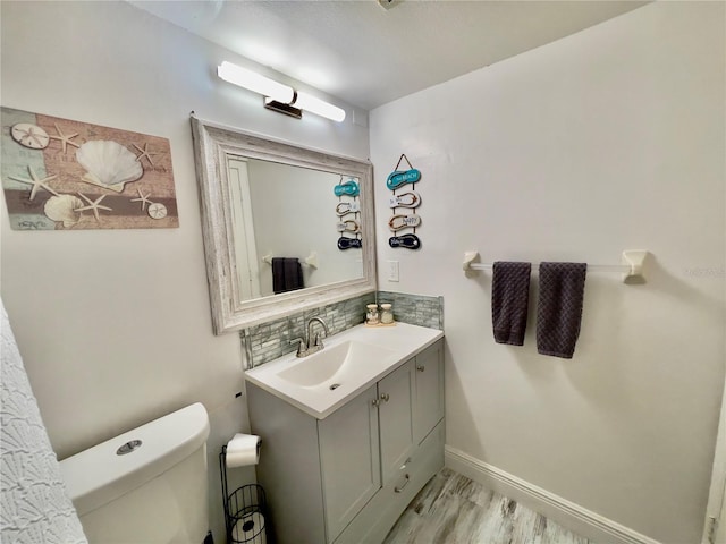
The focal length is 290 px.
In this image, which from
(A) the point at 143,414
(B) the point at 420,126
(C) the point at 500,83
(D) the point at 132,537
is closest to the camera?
(D) the point at 132,537

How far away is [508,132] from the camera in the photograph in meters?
1.36

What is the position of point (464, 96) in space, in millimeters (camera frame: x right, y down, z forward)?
(511, -882, 1456)

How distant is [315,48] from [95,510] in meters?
1.71

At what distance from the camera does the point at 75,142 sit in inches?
34.2

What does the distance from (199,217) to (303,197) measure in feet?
1.86

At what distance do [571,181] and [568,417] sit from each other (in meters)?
1.08

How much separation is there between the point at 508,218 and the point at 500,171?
23cm

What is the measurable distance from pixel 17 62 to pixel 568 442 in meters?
2.43

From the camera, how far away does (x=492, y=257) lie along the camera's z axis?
57.9 inches

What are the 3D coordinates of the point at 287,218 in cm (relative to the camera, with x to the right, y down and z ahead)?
(-39, -28, 151)

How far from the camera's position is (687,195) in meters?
1.04

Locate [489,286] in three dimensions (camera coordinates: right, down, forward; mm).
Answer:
(654, 73, 1495)

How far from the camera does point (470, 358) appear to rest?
1.61 meters

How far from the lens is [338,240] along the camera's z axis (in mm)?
1770

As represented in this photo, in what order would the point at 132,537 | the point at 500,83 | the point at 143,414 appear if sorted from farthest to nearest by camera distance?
the point at 500,83 > the point at 143,414 > the point at 132,537

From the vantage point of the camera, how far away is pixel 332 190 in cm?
171

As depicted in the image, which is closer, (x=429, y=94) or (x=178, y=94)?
(x=178, y=94)

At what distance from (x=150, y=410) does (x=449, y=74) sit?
6.40ft

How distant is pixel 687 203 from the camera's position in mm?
1038

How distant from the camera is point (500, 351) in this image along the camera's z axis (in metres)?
1.50

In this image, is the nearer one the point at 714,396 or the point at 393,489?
the point at 714,396

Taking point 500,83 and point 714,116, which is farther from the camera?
point 500,83
